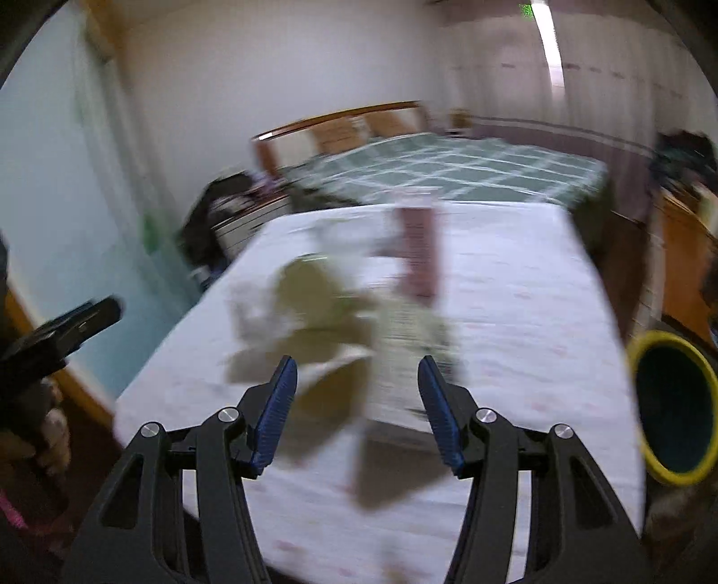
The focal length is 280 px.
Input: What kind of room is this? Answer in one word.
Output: Bedroom
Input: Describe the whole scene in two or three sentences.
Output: A gripper with two dark fingers is open above a table covered with a white cloth, where several blurry items are grouped together. Behind the table is a bed with a green checked cover and pillows, near a curtained window. Part of another dark device shows at the left edge, and a round object with a yellow rim is at the right.
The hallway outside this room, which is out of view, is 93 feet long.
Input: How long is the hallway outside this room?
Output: The hallway is 93 feet long.
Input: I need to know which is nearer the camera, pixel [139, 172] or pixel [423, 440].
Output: Pixel [423, 440].
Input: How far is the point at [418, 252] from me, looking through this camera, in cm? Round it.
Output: About 27 cm.
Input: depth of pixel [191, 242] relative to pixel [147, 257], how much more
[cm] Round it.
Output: About 77 cm.
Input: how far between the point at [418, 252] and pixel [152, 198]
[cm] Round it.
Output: About 166 cm.
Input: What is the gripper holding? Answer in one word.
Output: Nothing
